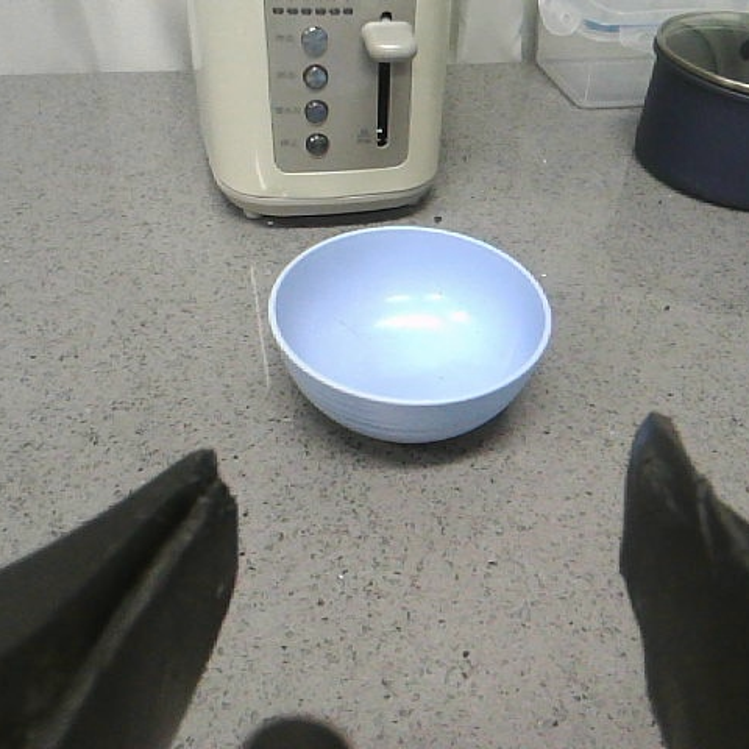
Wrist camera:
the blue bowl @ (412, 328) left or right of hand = Left
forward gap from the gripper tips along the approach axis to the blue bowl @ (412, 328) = 29cm
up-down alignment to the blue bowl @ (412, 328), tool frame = 7cm down
